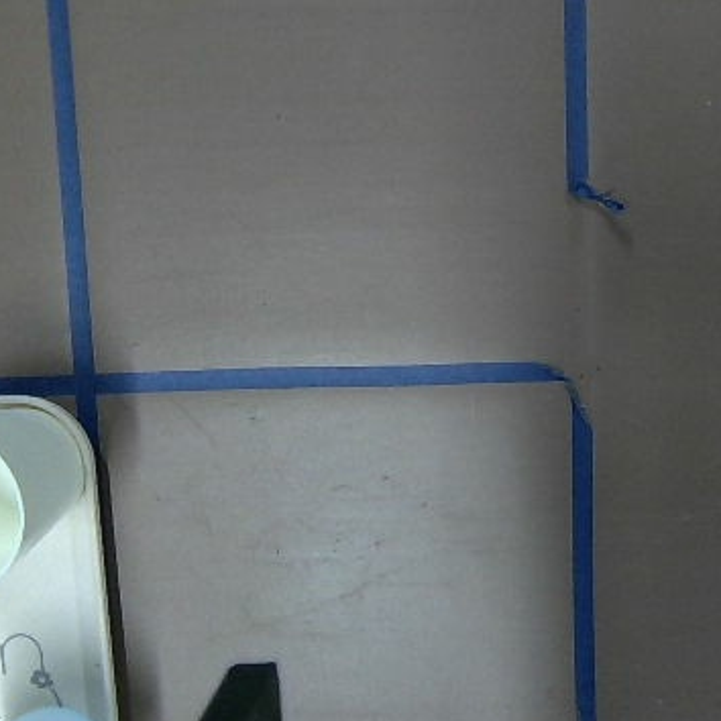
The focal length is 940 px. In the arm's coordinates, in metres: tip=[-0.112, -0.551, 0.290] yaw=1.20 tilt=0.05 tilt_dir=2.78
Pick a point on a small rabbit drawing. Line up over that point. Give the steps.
Small rabbit drawing: at (1, 675)
Going straight down, the gripper lands at: (535, 420)
Offset right in the image ≈ -0.273 m
Offset up in the image ≈ -0.125 m
Image right, in the arm's axes = (cos(yaw), sin(yaw)) = (cos(1.20), sin(1.20)) = (0.362, 0.932)
Image up, in the arm's axes = (-sin(yaw), cos(yaw)) = (-0.932, 0.362)
Move = offset right × image right + offset up × image up = -0.273 × (0.362, 0.932) + (-0.125) × (-0.932, 0.362) = (0.018, -0.300) m
New position = tip + move = (-0.112, -0.551) + (0.018, -0.300) = (-0.094, -0.851) m
Length of the move = √(0.018² + (-0.300)²) = 0.301 m
Already lined up (within 0.02 m)? 0.301 ≥ 0.02, so no
